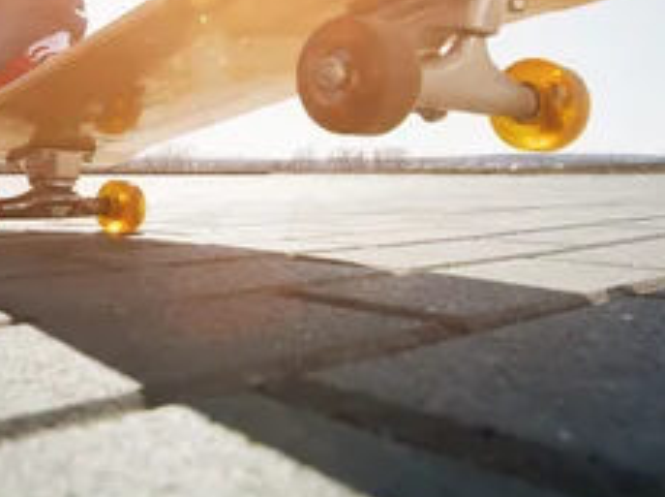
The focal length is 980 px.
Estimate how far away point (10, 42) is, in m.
0.784
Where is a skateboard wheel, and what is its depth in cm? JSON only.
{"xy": [358, 77], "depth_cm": 49.7}
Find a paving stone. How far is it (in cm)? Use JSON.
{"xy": [628, 393], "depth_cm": 27.7}
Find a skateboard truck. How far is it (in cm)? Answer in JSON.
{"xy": [437, 68], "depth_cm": 54.7}
